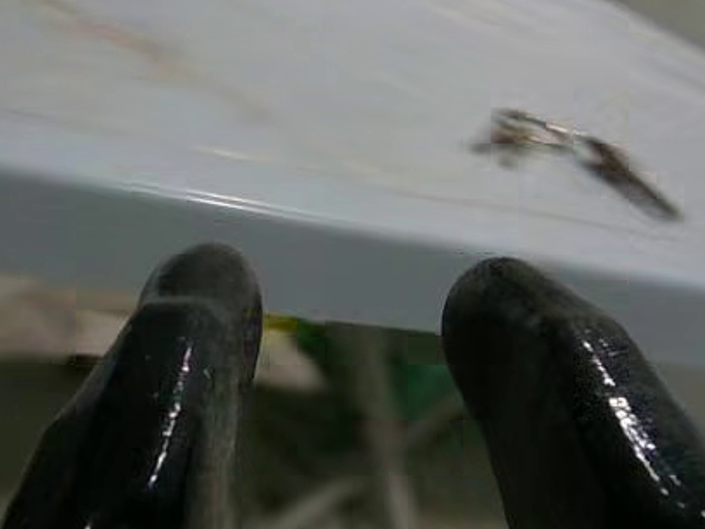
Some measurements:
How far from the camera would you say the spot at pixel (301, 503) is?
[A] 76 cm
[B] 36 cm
[A]
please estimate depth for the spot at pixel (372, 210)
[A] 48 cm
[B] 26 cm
[B]
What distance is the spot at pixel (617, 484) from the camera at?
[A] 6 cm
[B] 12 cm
[A]
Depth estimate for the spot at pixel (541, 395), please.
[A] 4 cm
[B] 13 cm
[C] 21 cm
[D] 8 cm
[D]
